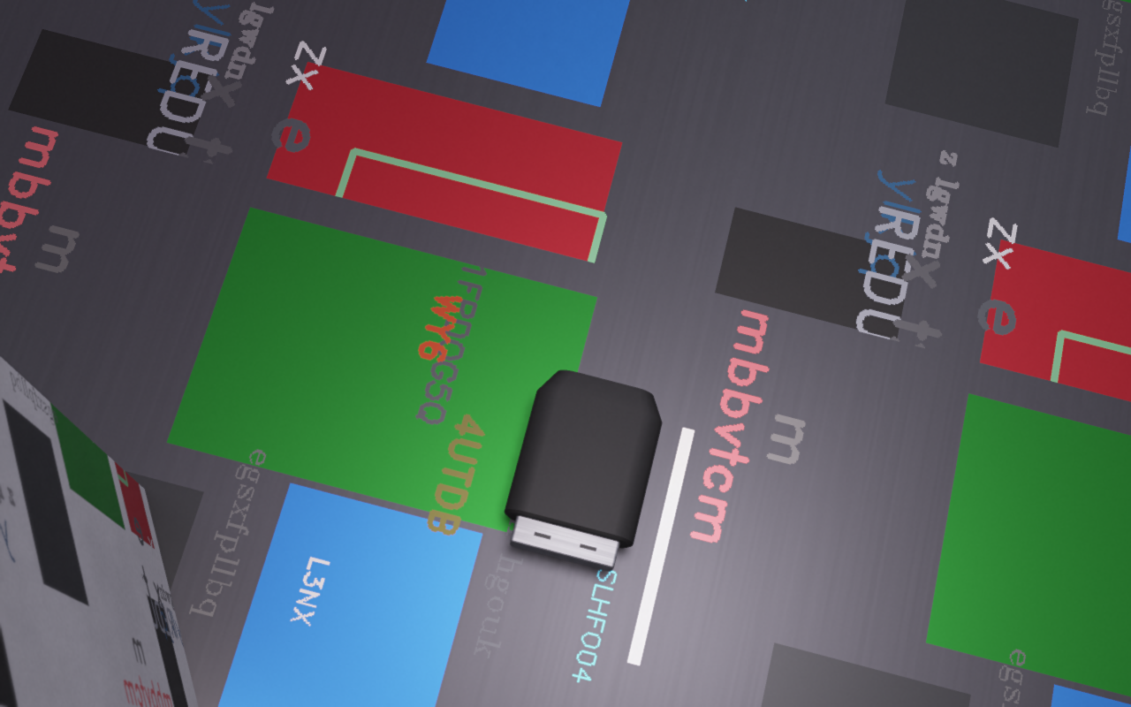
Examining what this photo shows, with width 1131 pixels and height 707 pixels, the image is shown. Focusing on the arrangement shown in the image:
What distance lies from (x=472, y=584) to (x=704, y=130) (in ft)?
0.44

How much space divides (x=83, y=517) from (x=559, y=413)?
0.12 meters

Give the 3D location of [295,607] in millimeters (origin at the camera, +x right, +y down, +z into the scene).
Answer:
(-63, 60, 331)

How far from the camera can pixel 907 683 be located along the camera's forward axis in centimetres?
33.3

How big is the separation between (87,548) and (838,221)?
0.676ft

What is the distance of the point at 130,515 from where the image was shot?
1.013ft

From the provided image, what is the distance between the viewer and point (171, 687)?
29.8 centimetres

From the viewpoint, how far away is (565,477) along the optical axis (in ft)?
1.08

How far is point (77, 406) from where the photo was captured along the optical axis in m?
0.34

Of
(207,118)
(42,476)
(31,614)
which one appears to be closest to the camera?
(31,614)

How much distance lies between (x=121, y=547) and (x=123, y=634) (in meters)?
0.03

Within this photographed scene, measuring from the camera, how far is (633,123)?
374mm

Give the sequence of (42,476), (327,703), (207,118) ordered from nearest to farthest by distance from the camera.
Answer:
1. (42,476)
2. (327,703)
3. (207,118)

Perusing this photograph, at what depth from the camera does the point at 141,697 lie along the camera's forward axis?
266 mm

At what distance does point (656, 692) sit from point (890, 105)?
0.17 m

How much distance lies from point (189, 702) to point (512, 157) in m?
0.16

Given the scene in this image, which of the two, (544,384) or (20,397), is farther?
(544,384)

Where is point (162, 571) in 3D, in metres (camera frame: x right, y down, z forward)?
(-0.094, 0.051, 0.327)

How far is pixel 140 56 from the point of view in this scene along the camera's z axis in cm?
37.2

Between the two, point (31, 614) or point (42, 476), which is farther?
point (42, 476)

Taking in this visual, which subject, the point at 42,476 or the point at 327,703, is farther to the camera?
the point at 327,703

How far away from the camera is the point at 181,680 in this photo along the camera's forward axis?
0.31 meters

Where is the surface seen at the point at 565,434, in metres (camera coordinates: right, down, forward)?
(0.000, 0.019, 0.333)
